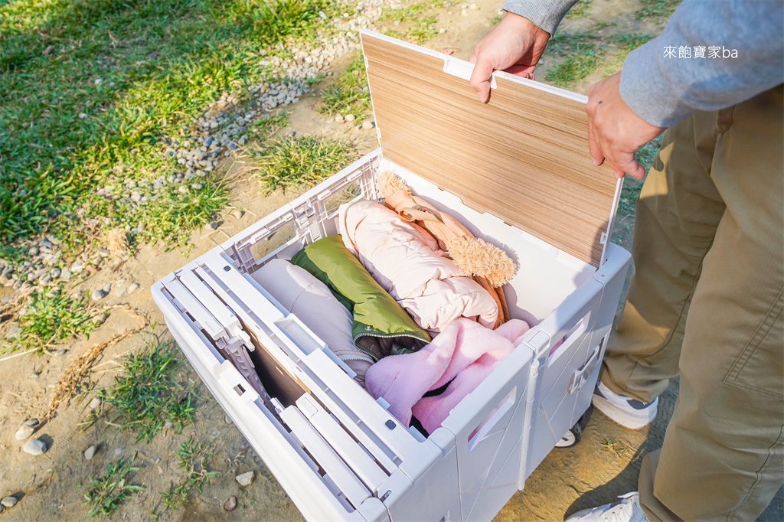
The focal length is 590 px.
Taking depth into account, what's the distance between the white latch at pixel (584, 372) and the jacket sleeve cuff at pixel (651, 87)?
[A] 21.2 inches
[B] 9.7 inches
-> [A] 21.2 inches
How far is the white sneaker at pixel (613, 511) to the folded clothing at pixel (441, 368)?
[A] 16.6 inches
[B] 26.3 inches
[C] 10.5 inches
-> [A] 16.6 inches
How far is the surface at (624, 382) from the surface at (377, 236)?
[A] 57.7 inches
[B] 35.6 inches
[C] 93.3 inches
[D] 22.0 inches
-> [D] 22.0 inches
